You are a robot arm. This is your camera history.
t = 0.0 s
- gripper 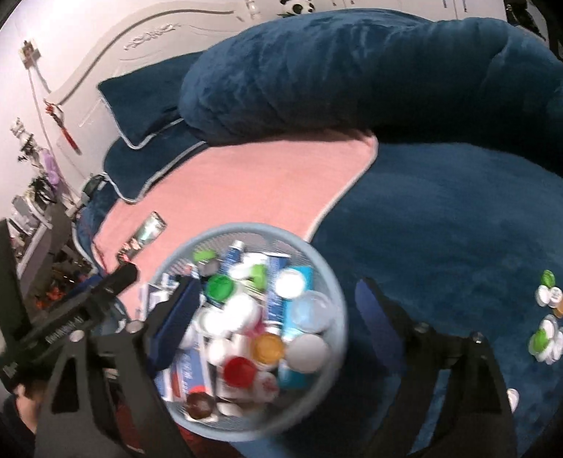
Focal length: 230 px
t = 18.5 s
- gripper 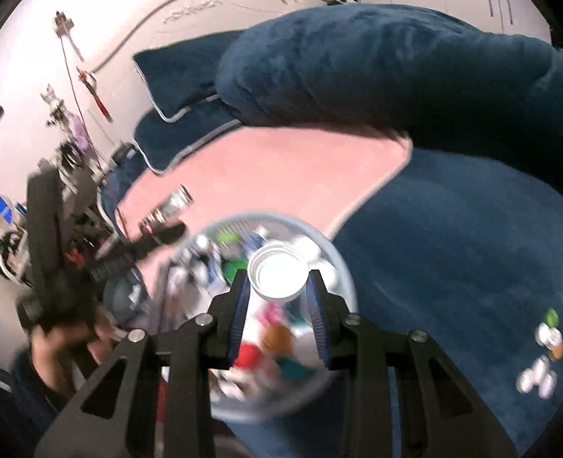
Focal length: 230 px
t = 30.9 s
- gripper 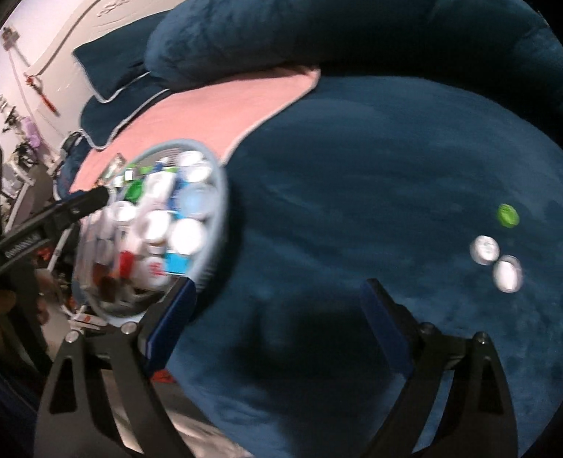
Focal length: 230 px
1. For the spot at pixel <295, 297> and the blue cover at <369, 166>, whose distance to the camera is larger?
The blue cover at <369, 166>.
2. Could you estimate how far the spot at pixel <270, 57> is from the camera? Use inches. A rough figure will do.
About 16 inches.
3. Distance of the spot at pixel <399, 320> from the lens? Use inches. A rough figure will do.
That's 3 inches.
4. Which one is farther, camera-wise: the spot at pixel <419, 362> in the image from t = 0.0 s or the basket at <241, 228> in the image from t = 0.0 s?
It would be the basket at <241, 228> in the image from t = 0.0 s.
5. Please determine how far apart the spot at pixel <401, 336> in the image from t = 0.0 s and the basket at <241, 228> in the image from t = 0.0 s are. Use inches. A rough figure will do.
Roughly 9 inches.
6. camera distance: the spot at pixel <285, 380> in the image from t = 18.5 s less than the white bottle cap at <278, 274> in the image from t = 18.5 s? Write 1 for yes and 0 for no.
0
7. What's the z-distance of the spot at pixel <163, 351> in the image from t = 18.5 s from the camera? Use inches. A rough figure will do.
Depth: 3 inches.
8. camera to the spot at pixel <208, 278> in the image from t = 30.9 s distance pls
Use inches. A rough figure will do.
Maybe 10 inches.
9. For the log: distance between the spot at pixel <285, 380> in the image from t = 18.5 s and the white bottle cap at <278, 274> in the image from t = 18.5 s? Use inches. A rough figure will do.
Around 5 inches, point to point.
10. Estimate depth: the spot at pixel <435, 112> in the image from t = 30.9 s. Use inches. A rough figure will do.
It's 11 inches away.
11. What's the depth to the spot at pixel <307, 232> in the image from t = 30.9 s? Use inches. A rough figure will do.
Somewhere near 9 inches.
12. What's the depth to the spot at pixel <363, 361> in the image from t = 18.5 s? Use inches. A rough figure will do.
Somewhere near 2 inches.
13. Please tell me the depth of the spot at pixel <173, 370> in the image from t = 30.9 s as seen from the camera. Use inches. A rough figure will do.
Roughly 8 inches from the viewpoint.
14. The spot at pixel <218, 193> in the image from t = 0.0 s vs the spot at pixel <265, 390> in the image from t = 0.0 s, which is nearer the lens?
The nearer one is the spot at pixel <265, 390> in the image from t = 0.0 s.
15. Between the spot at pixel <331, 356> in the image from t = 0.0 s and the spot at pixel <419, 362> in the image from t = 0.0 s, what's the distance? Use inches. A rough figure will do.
Around 5 inches.
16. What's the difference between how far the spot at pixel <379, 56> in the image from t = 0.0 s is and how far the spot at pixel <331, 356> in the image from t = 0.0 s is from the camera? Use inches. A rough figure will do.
by 5 inches
